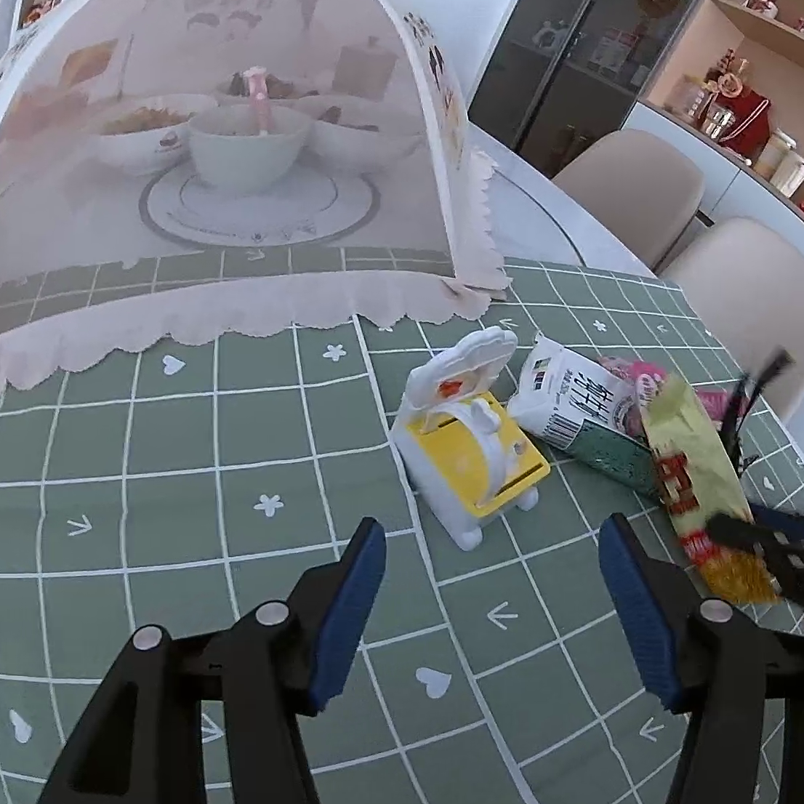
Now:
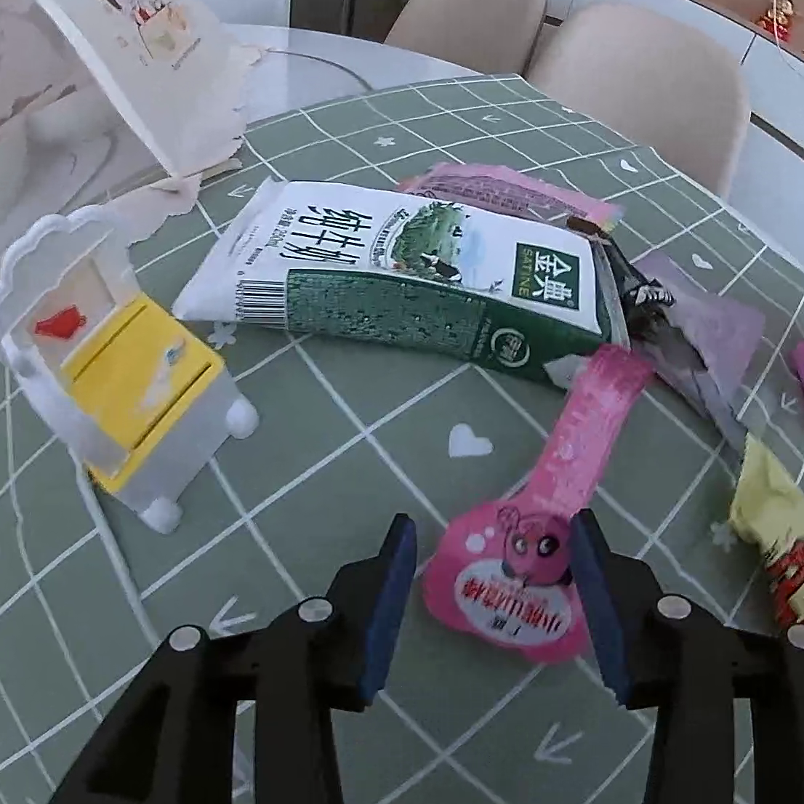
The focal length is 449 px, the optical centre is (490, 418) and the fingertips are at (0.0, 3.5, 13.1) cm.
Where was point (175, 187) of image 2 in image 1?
[457, 291]
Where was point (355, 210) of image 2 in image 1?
[603, 386]
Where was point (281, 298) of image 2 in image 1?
[574, 433]
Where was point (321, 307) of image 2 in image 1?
[592, 446]
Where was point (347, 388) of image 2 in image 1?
[580, 498]
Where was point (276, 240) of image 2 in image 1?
[564, 390]
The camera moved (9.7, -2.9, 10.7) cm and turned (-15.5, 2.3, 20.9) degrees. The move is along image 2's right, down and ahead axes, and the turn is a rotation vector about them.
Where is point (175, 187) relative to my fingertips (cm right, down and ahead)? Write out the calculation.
In image 1: (457, 291)
Lens distortion: too large to triangulate
Depth ≈ 18.2 cm
Right of the camera ≈ -17.9 cm
Down from the camera ≈ -13.1 cm
Offset = (right, down, depth) - fingertips = (-17.9, -13.1, 18.2) - (0.0, 3.5, 13.1) = (-17.9, -16.6, 5.1) cm
Between the fingers? no
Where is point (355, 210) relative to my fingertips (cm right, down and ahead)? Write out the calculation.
In image 1: (603, 386)
Lens distortion: too large to triangulate
Depth ≈ 15.4 cm
Right of the camera ≈ -5.2 cm
Down from the camera ≈ -8.0 cm
Offset = (right, down, depth) - fingertips = (-5.2, -8.0, 15.4) - (0.0, 3.5, 13.1) = (-5.2, -11.5, 2.3) cm
Between the fingers? no
